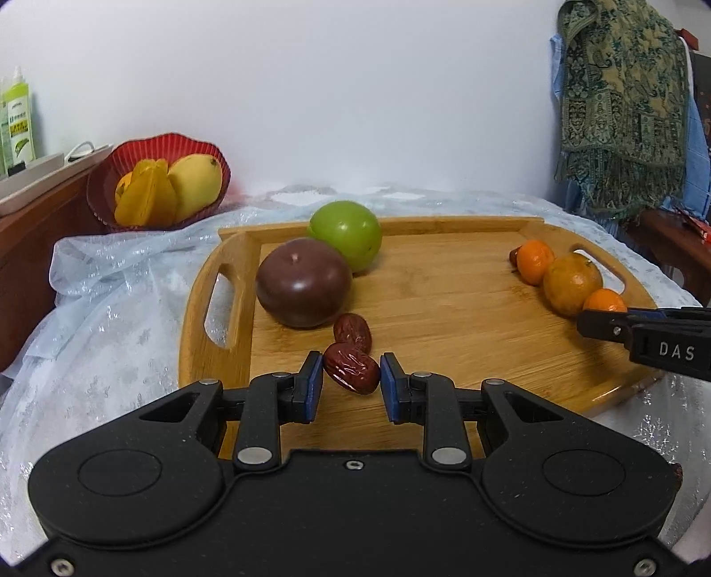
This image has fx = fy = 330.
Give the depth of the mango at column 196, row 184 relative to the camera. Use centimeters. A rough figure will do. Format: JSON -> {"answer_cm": 37}
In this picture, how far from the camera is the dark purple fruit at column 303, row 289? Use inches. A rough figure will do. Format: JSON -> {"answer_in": 8}
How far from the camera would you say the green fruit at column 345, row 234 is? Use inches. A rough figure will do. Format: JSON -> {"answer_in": 10}
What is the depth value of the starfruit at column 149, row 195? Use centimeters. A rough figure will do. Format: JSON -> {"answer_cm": 32}
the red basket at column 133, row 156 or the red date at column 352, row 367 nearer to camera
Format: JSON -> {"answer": "red date"}
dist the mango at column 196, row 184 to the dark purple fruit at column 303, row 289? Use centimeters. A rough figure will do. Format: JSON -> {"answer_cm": 27}
